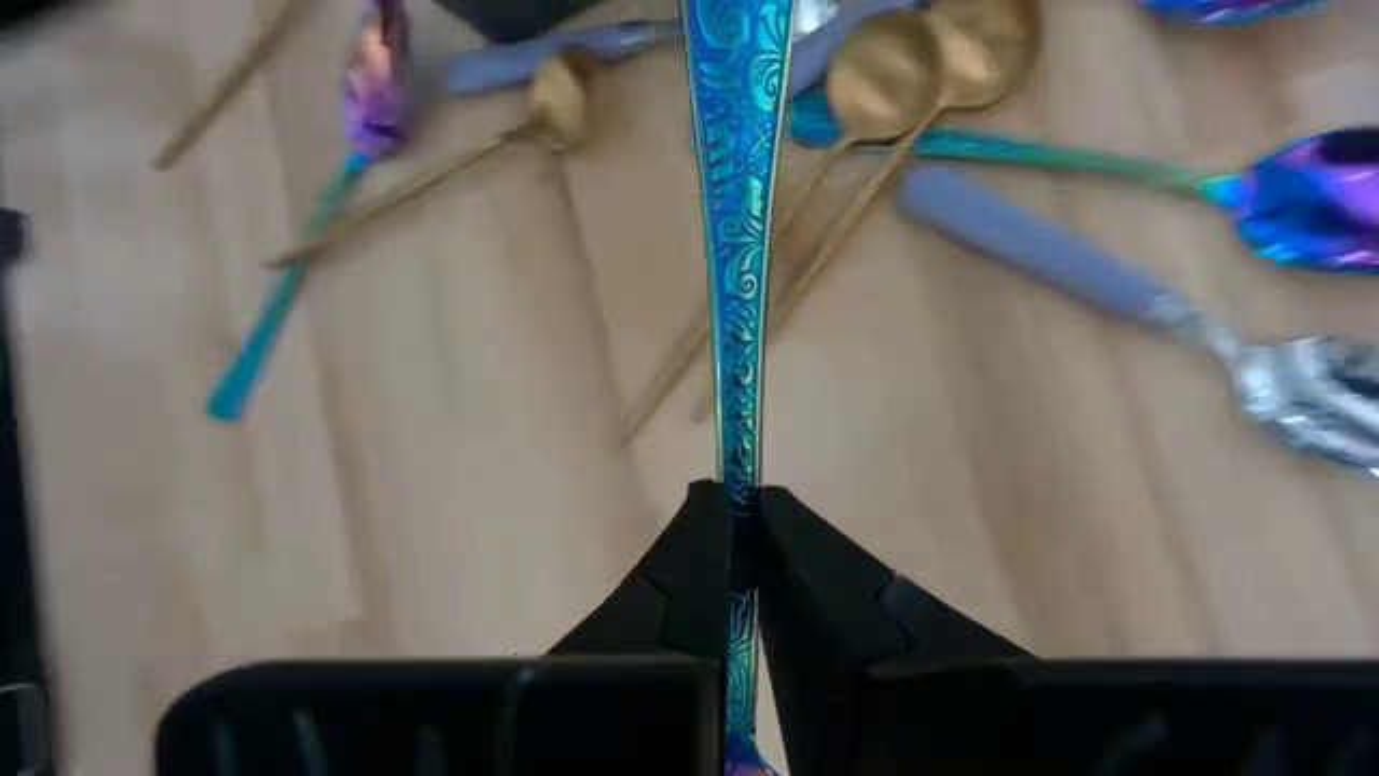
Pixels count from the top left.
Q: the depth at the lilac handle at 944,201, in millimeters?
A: 232 mm
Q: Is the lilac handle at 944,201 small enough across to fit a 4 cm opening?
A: Yes
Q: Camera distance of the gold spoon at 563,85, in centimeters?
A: 26.7 cm
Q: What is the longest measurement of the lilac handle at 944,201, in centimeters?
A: 8.5 cm
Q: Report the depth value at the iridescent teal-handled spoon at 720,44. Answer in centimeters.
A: 9.1 cm
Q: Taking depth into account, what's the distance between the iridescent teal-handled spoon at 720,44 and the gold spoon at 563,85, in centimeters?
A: 19.7 cm
